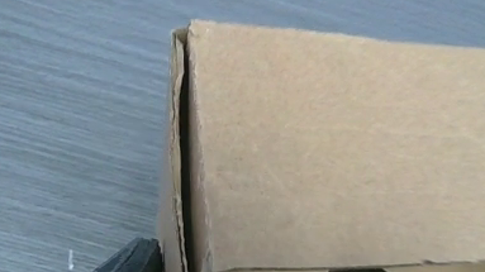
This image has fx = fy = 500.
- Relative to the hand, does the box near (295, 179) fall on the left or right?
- right
